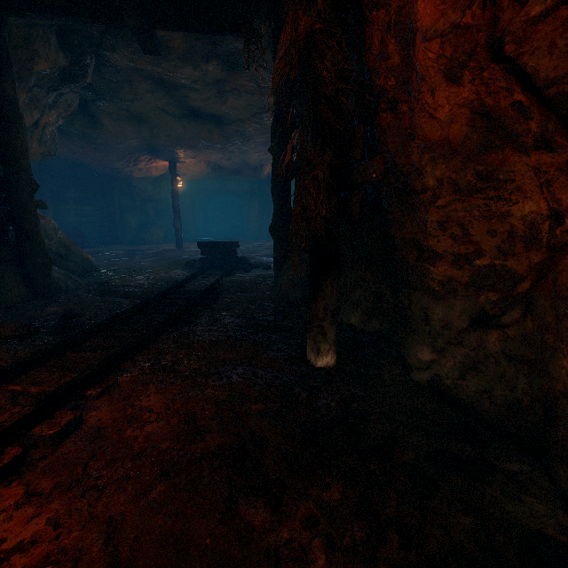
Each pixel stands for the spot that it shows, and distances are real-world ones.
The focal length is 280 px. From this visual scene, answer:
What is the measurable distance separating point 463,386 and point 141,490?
2.17m

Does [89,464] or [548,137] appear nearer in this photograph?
[548,137]

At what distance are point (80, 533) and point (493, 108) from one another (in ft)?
9.36

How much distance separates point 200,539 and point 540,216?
2.25 meters

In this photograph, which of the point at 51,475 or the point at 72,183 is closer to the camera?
the point at 51,475

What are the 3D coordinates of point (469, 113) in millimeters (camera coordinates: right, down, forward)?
(986, -906, 1506)

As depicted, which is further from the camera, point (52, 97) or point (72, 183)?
point (72, 183)

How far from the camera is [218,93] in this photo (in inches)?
321

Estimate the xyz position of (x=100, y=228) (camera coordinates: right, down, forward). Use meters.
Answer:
(-12.04, -3.64, 18.66)

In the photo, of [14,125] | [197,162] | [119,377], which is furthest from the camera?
[197,162]

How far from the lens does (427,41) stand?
5.02 ft

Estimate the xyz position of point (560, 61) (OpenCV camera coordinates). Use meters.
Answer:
(1.13, -0.91, 1.16)

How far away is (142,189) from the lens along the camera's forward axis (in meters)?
20.4

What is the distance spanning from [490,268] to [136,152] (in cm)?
1622

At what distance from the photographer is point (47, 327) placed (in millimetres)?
3699

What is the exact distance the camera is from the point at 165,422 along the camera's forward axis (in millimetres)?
1937

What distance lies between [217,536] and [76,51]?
335 inches

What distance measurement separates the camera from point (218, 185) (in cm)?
2580

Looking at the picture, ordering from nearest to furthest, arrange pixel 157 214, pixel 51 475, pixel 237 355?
pixel 51 475, pixel 237 355, pixel 157 214

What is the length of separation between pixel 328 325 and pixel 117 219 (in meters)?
20.5

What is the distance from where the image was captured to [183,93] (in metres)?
8.22

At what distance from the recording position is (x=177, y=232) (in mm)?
16266

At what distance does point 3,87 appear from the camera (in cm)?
412
